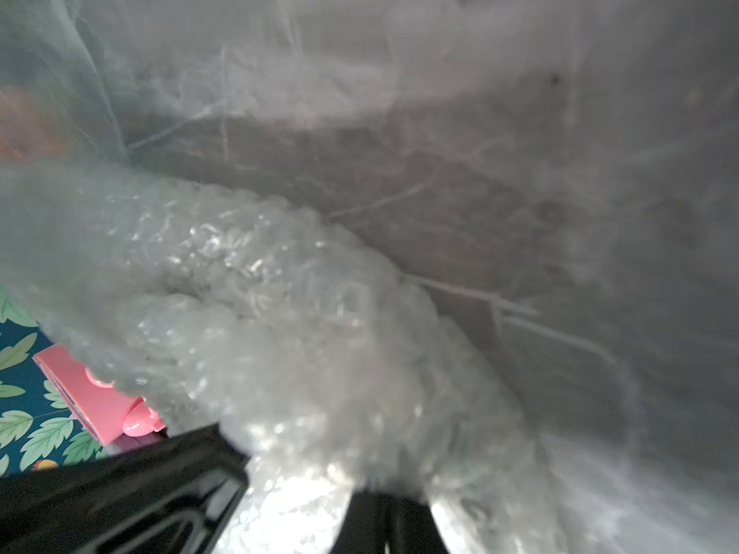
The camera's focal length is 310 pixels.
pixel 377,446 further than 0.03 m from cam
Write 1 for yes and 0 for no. 1
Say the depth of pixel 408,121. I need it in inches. Looks like 2.4 in.
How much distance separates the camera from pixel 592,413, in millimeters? It's about 67 mm away.
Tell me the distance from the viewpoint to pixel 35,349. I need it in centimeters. It's about 45.2 cm away.
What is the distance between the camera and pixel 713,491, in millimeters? Maybe 61 mm.
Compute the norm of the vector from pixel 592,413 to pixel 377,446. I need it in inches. Around 1.9 in, point to point.
